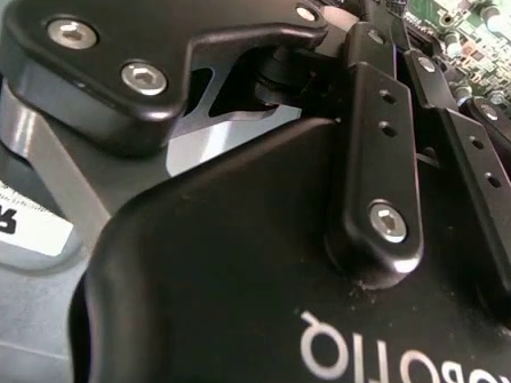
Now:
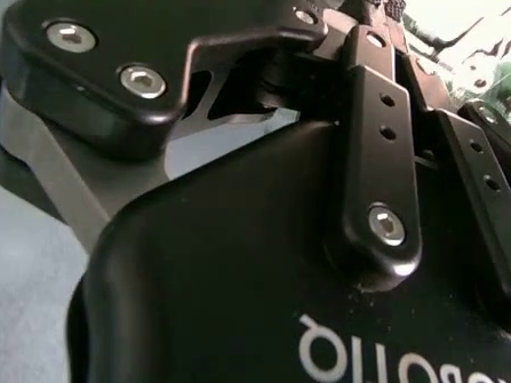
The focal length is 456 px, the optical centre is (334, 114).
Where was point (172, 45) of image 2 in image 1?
on the gripper
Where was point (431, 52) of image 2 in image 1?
out of view
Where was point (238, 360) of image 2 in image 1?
on the gripper
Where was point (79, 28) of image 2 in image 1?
on the gripper
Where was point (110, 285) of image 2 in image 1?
on the gripper
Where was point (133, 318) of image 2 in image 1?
on the gripper
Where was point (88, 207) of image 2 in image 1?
on the gripper
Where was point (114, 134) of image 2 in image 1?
on the gripper
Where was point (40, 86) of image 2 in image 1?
on the gripper
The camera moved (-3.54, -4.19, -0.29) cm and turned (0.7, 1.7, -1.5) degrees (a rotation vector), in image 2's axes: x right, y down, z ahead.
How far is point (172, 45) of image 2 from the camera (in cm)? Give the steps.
Match in image 1: it moves with the camera, so can't triangulate
Depth by eye ≈ 8.6 cm
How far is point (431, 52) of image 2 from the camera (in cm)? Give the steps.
Match in image 1: out of view, so can't triangulate
Depth by eye ≈ 16.5 cm
